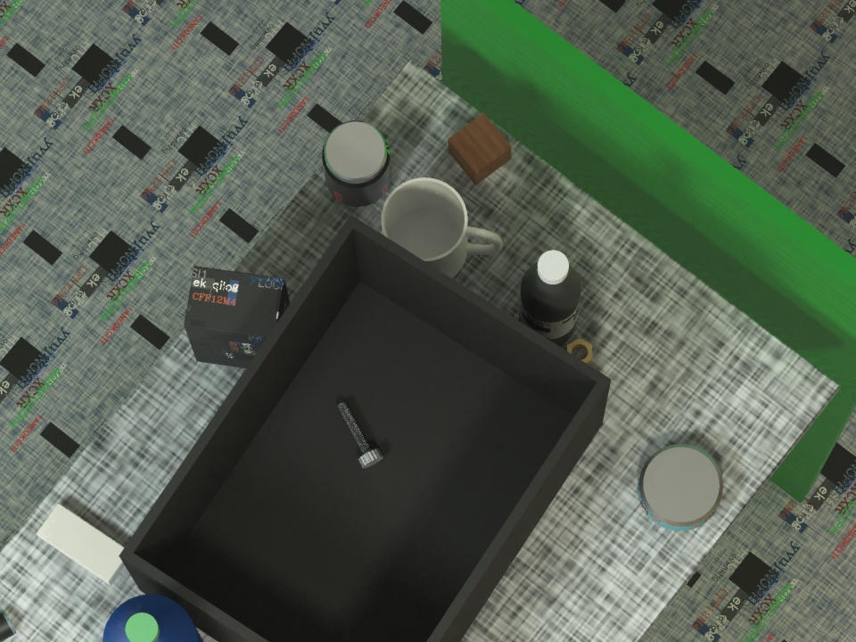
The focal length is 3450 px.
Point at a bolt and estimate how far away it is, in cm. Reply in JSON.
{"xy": [358, 436], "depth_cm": 350.9}
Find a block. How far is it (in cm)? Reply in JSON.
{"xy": [480, 149], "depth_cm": 354.8}
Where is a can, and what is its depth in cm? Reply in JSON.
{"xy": [679, 487], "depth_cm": 347.7}
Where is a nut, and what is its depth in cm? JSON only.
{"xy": [583, 345], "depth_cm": 353.5}
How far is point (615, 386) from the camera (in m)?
3.537
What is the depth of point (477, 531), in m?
3.502
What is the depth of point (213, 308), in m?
3.391
